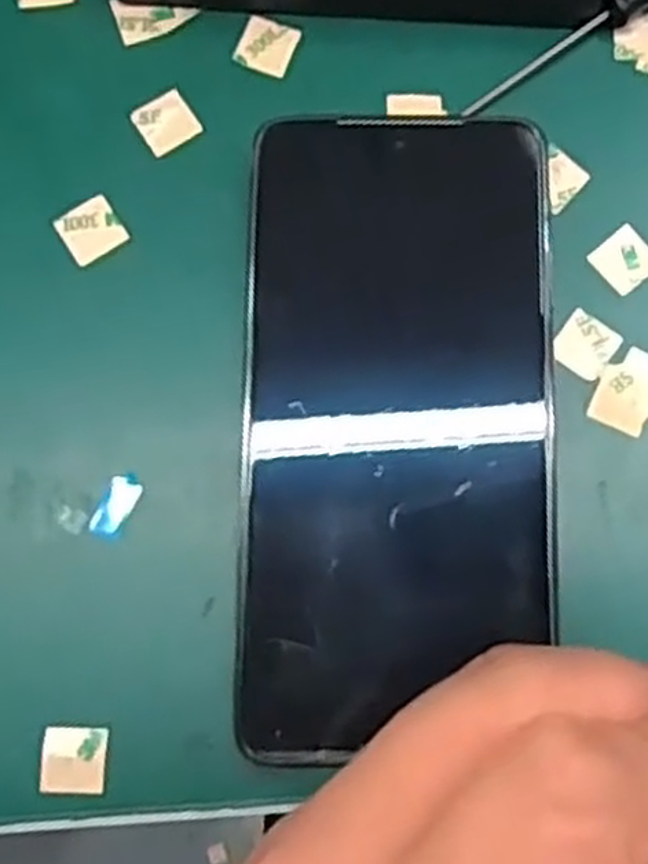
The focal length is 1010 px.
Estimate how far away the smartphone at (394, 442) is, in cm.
25.7
